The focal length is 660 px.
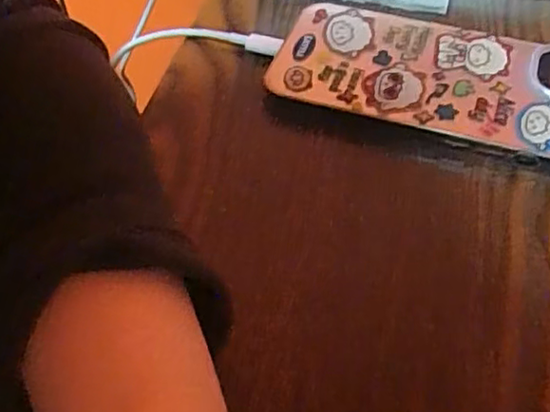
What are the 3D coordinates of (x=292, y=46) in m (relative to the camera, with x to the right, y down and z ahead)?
(0.008, -0.069, 0.281)

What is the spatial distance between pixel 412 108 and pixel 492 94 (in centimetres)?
3.3

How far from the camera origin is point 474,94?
260mm

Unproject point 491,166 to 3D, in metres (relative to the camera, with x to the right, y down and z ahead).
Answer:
(0.083, -0.015, 0.248)

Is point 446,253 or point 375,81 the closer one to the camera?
point 446,253

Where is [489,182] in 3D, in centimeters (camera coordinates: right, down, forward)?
(8.2, -0.9, 24.6)

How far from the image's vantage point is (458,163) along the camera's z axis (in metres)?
0.25

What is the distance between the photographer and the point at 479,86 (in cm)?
26.2

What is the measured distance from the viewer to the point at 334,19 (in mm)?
289

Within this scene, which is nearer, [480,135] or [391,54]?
[480,135]

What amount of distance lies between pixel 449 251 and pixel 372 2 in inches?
5.05

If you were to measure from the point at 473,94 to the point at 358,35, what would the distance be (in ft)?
0.19

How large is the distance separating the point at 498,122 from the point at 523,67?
0.108ft

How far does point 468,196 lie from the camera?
0.25m

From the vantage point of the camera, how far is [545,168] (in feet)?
0.80

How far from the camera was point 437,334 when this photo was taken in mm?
235

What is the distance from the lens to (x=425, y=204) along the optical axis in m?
0.25

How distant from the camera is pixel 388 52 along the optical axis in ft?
0.91

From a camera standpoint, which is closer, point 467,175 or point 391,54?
point 467,175

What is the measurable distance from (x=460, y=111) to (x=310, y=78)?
63 mm

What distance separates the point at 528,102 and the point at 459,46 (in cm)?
4.0
